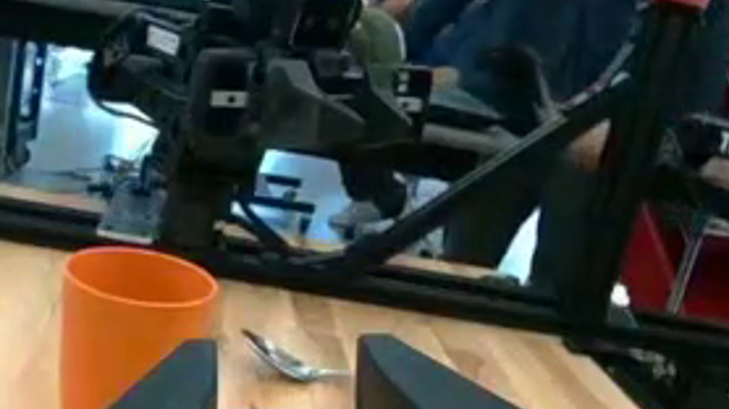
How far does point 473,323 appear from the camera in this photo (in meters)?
0.800

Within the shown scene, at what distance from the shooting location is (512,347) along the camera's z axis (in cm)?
76.2

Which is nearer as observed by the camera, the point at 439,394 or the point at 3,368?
the point at 439,394

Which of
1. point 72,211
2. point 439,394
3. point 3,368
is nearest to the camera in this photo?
point 439,394

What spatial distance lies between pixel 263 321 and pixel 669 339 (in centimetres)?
37.8

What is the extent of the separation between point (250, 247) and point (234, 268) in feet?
0.133

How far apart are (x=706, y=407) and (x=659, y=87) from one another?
29.3 cm

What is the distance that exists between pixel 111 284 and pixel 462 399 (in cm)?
40.2

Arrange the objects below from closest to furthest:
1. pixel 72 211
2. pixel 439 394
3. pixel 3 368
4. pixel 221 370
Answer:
pixel 439 394
pixel 3 368
pixel 221 370
pixel 72 211

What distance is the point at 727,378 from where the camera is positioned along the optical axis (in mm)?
819

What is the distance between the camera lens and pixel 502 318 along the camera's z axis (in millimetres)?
817

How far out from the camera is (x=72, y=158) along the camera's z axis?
389.6cm

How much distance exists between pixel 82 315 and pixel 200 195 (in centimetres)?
34.6

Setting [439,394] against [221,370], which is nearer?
[439,394]

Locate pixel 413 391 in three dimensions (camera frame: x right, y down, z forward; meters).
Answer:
(0.005, 0.019, 0.088)

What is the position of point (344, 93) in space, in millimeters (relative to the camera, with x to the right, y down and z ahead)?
(-17, -79, 614)

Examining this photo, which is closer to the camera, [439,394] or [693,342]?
[439,394]

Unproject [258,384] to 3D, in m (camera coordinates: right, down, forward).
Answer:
(-0.073, 0.122, 0.571)

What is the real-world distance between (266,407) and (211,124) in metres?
0.194

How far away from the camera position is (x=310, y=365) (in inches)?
24.52

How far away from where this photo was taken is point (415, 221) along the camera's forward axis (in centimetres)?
77.9

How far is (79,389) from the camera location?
40.8cm

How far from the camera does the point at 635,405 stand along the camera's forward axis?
0.700 metres
